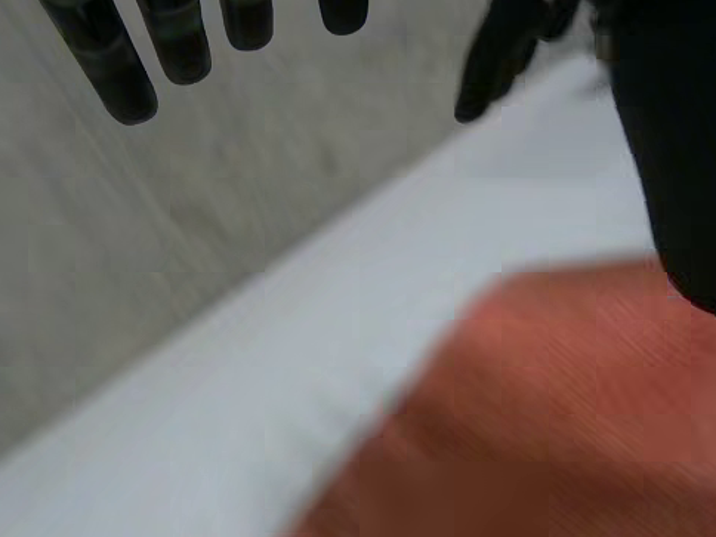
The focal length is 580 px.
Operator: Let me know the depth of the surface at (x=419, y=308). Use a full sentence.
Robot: From where the picture was taken, the surface at (x=419, y=308) is about 40.6 cm away.
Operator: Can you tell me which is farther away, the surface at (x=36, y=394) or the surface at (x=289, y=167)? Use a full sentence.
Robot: Comparing how far the surface at (x=36, y=394) and the surface at (x=289, y=167) are from the camera, the farther is the surface at (x=289, y=167).
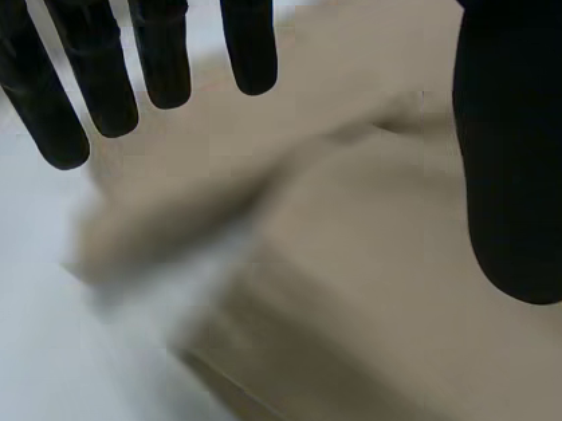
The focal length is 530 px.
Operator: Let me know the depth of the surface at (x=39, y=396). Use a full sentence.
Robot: From where the picture was taken, the surface at (x=39, y=396) is about 27.1 cm away.
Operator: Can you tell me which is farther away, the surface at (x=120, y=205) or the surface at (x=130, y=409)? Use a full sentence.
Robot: Comparing how far the surface at (x=120, y=205) and the surface at (x=130, y=409) are from the camera, the farther is the surface at (x=120, y=205).
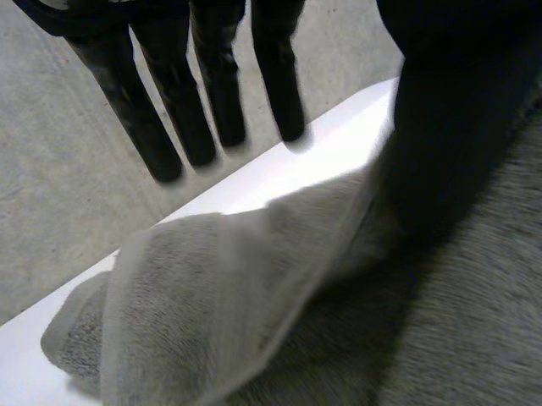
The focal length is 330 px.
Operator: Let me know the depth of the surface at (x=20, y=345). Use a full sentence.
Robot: From where the picture was taken, the surface at (x=20, y=345) is about 34.2 cm away.
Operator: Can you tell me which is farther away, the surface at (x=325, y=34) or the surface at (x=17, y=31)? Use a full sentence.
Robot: Comparing how far the surface at (x=325, y=34) and the surface at (x=17, y=31) are from the camera, the farther is the surface at (x=325, y=34).
